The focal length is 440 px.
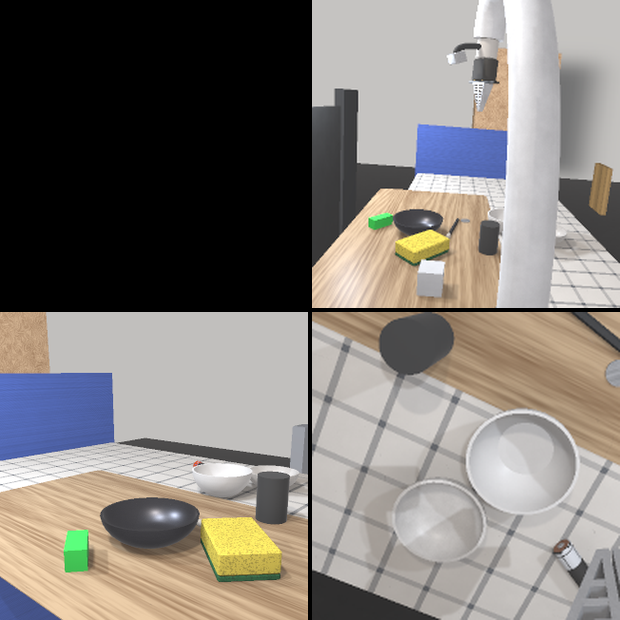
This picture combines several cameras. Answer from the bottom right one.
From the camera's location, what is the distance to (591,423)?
0.411 metres

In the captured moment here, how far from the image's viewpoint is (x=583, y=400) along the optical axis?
15.89 inches

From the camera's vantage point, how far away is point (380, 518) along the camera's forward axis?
1.638 feet

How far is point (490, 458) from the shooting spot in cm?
43.3

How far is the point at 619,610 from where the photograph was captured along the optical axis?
0.093m

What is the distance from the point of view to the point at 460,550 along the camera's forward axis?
1.544ft
